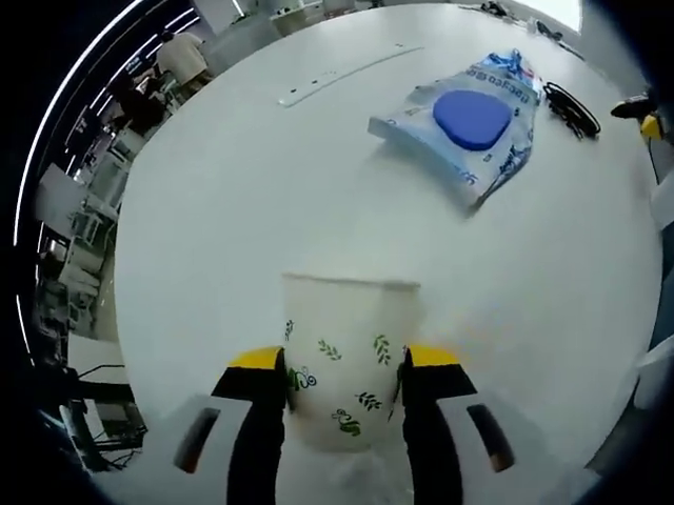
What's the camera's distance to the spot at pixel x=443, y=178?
Its depth is about 15.5 cm.
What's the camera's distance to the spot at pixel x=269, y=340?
Somewhere near 14.6 cm.
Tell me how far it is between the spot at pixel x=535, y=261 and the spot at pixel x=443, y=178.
Approximately 9.6 cm.
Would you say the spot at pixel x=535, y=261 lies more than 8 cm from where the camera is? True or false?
True.
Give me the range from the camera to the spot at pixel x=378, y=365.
The camera is 7.6 cm from the spot at pixel x=378, y=365.
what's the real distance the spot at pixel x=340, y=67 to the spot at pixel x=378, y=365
They're about 38.2 cm apart.
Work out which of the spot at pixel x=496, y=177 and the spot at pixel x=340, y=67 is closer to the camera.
The spot at pixel x=496, y=177.
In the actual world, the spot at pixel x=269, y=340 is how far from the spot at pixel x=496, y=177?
It's about 20.9 cm.
